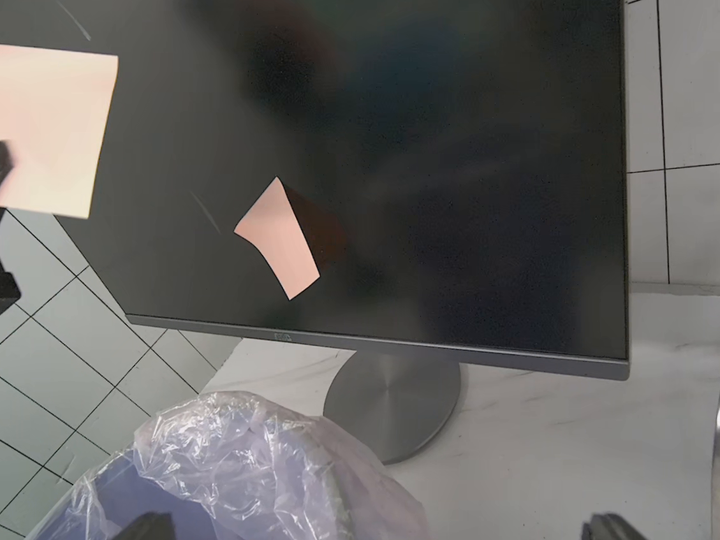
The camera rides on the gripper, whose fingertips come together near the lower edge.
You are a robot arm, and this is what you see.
The end effector reaches the black monitor near 378,58 with its fingertips after moving 0.4 cm left, 9.0 cm up and 20.2 cm forward.
